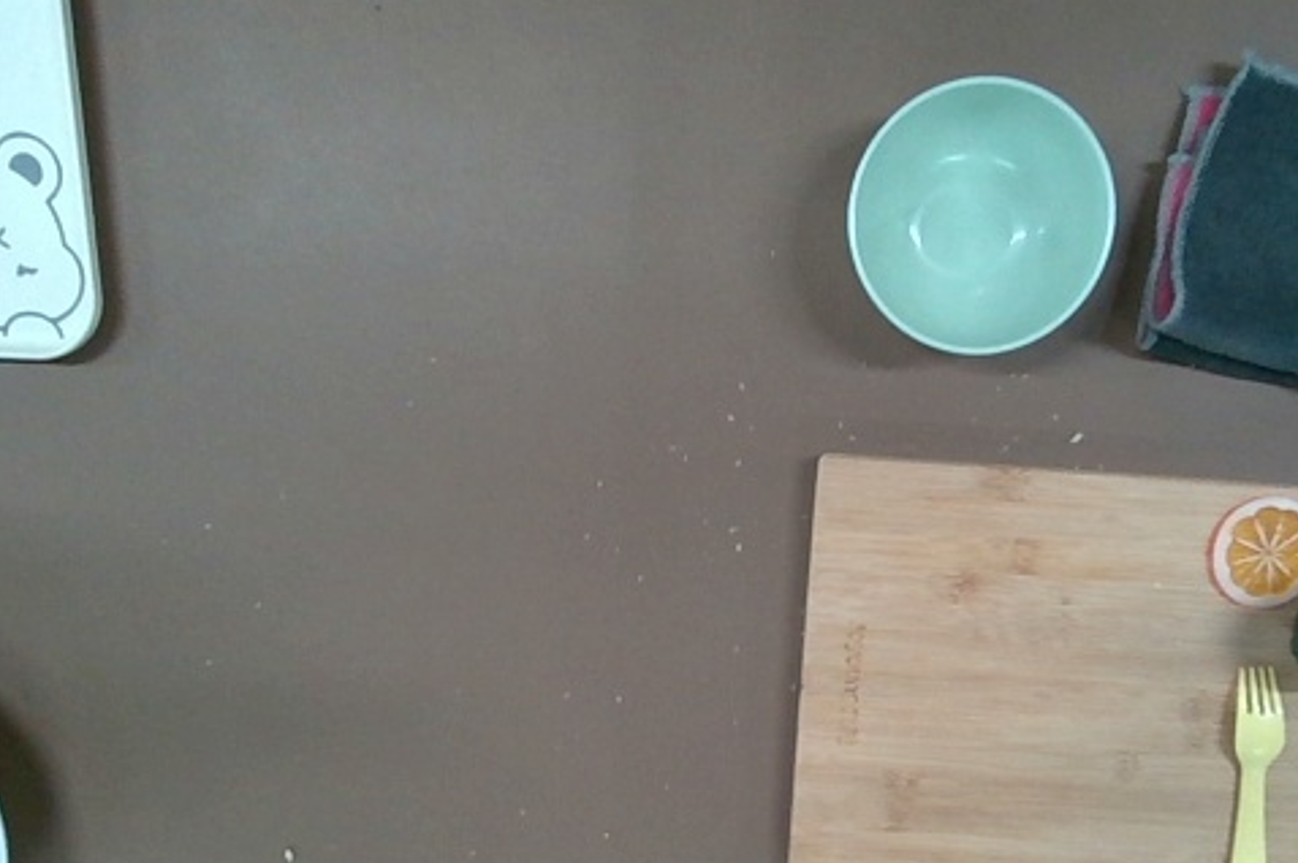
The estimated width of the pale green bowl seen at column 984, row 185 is 0.12 m.
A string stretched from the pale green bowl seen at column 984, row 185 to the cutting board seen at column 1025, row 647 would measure 0.23 m.
